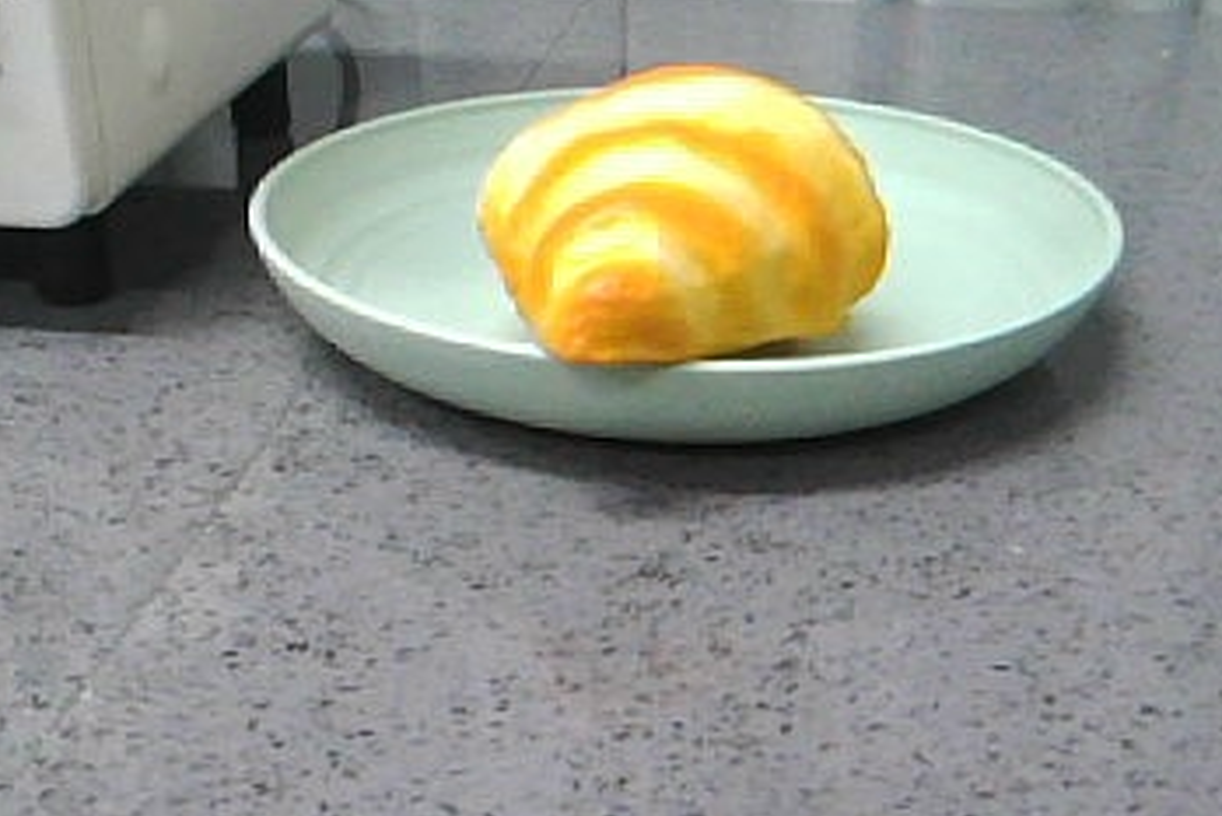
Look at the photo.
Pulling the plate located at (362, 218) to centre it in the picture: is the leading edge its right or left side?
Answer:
Right.
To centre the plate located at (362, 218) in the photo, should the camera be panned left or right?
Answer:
Left.
